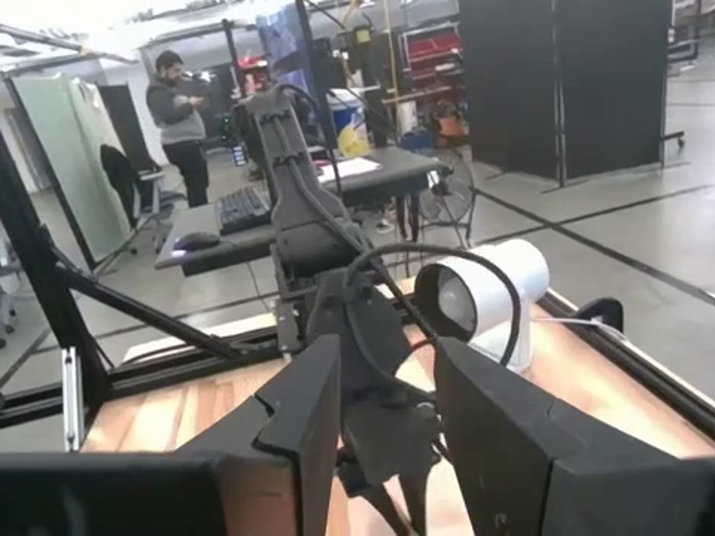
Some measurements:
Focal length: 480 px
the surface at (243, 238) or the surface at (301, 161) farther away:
surface at (243, 238)
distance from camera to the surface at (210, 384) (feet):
2.5
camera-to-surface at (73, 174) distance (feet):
12.7
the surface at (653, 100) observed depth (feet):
13.1
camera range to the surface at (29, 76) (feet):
11.6
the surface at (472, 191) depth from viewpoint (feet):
13.1
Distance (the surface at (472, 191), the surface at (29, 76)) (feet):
11.5
